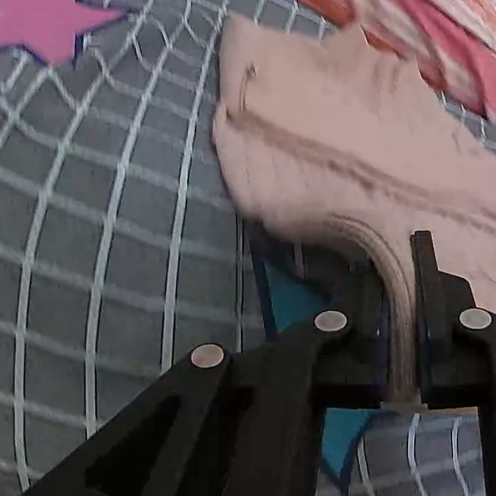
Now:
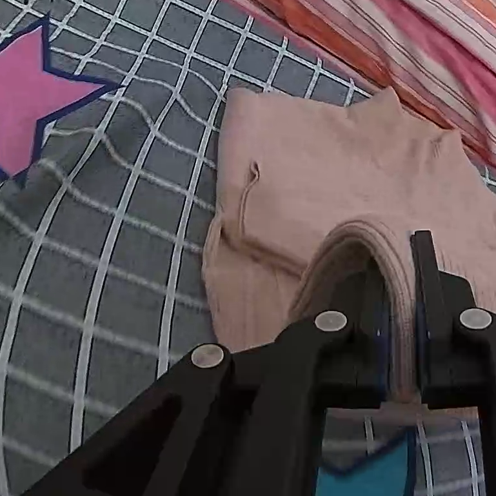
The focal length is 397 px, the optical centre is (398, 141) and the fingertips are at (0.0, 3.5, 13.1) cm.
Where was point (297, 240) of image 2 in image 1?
[286, 118]
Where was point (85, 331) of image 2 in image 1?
[121, 167]
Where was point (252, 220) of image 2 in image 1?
[251, 99]
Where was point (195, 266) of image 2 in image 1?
[207, 135]
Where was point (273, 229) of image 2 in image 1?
[267, 108]
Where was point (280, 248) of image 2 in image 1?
[273, 122]
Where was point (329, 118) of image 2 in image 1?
[306, 45]
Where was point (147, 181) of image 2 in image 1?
[165, 81]
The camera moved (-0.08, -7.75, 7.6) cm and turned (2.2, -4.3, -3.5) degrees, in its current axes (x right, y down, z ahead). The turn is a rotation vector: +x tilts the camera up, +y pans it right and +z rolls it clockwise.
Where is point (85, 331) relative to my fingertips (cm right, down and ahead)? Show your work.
Same point in image 1: (121, 167)
Lens distortion: too large to triangulate
Depth ≈ 13.2 cm
Right of the camera ≈ -15.4 cm
Down from the camera ≈ 9.3 cm
From the fingertips = (right, down, depth) − fingertips = (-15.4, 9.3, 13.2) − (0.0, 3.5, 13.1) = (-15.4, 5.8, 0.1) cm
Between the fingers? no
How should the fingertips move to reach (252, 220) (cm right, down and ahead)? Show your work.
Same point in image 1: (251, 99)
Lens distortion: too large to triangulate
Depth ≈ 24.1 cm
Right of the camera ≈ -9.4 cm
Down from the camera ≈ 5.1 cm
From the fingertips = (right, down, depth) − fingertips = (-9.4, 5.1, 24.1) − (0.0, 3.5, 13.1) = (-9.4, 1.6, 11.0) cm
Between the fingers? no
